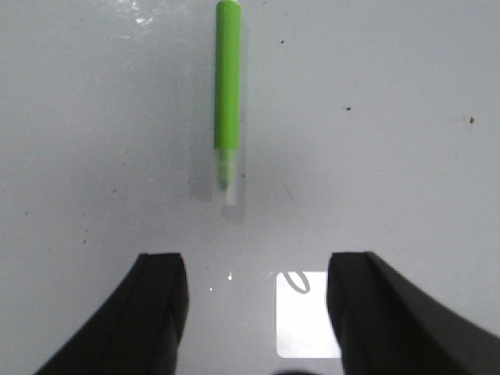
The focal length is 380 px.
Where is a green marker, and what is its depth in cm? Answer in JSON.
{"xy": [228, 31], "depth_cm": 25.5}
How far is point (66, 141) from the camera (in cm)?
25.5
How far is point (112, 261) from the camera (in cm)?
25.0
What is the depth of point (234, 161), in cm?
25.5
